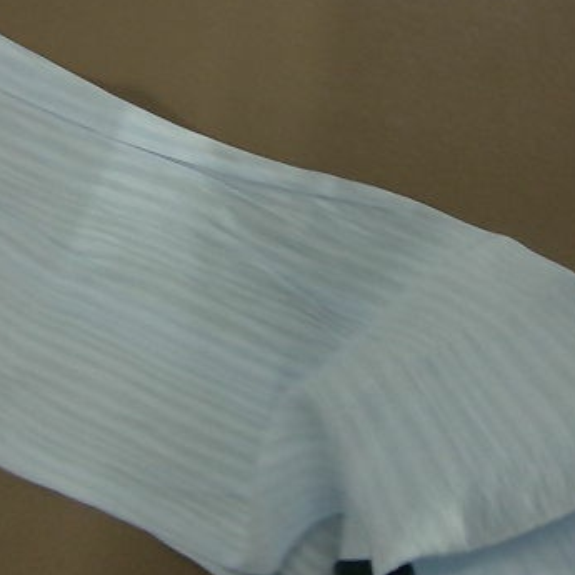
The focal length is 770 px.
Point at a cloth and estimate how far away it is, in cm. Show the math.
Location: (277, 364)
Edge pixels: (84, 501), (264, 158)
Size in pixels = √((264 − 84)² + (501 − 158)²) = 387 px
Real size ≈ 11.6 cm
Distance from the camera = focal length × real size / size in pixels = 770 × 11.6 / 387 = 23.1 cm
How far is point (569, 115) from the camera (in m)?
0.226
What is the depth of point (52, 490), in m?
0.235
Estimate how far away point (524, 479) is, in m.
0.194
